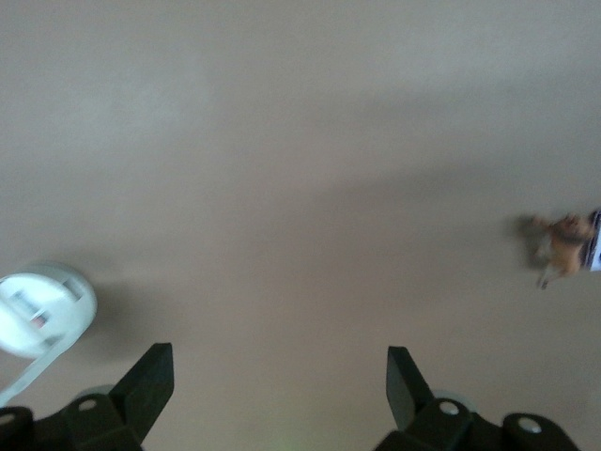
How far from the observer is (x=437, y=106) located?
0.439 meters

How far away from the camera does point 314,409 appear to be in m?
0.576

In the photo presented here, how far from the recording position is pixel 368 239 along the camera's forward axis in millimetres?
488

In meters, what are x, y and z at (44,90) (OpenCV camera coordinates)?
(-0.288, -0.154, 0.401)

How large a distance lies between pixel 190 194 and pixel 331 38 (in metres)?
0.247

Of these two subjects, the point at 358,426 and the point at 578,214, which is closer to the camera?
the point at 578,214

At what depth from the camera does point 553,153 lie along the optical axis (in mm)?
470

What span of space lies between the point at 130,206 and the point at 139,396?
377 millimetres

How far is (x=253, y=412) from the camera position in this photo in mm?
569

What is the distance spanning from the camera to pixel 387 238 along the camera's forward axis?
49.0 centimetres

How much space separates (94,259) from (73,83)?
21.4cm

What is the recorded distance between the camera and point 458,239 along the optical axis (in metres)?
0.498

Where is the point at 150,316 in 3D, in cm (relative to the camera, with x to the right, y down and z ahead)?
(-21.1, 12.0, 50.1)

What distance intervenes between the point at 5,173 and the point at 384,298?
0.505m

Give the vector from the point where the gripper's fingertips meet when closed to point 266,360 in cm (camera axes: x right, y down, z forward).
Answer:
(-4.5, 13.2, 37.5)

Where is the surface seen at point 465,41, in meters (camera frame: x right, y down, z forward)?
(0.187, -0.217, 0.418)

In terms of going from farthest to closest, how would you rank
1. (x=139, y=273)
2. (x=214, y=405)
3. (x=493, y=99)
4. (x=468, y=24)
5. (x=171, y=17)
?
(x=214, y=405), (x=139, y=273), (x=493, y=99), (x=468, y=24), (x=171, y=17)

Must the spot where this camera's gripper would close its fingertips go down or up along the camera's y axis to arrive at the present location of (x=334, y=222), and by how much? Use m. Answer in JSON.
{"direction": "up", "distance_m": 0.072}

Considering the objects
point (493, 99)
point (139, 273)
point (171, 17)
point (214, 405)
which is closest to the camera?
point (171, 17)

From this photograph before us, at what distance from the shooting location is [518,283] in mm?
529

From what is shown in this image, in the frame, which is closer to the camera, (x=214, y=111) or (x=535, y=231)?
(x=214, y=111)

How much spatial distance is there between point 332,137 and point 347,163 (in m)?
0.037

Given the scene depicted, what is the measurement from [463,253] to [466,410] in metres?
0.438

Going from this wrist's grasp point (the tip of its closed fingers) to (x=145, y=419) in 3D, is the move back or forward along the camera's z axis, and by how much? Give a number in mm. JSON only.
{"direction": "back", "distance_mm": 39}

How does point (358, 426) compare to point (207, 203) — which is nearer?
point (207, 203)

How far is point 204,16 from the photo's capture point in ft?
1.279

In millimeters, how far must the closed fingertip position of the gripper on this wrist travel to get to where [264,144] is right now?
322
